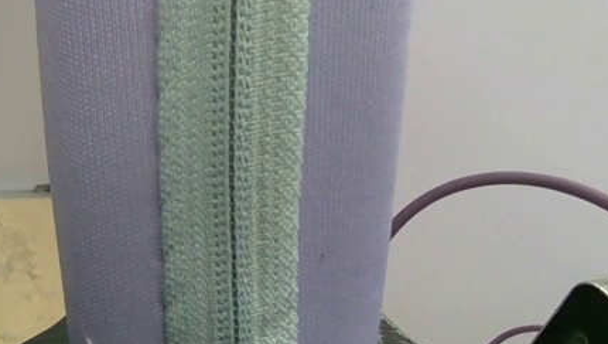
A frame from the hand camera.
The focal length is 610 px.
What's the range from the camera to the spot at pixel (241, 323)? Answer in centimeters.
7.3
What's the as-the-crow-flies distance from the spot at pixel (241, 323) to the spot at pixel (358, 139)? Answer in centimeters.
2.6
nearer the camera? the spot at pixel (9, 54) or the spot at pixel (358, 139)
spot at pixel (358, 139)
How much extra depth does the spot at pixel (563, 155) have over the spot at pixel (358, 340)? Answer in centimeters.
76.7
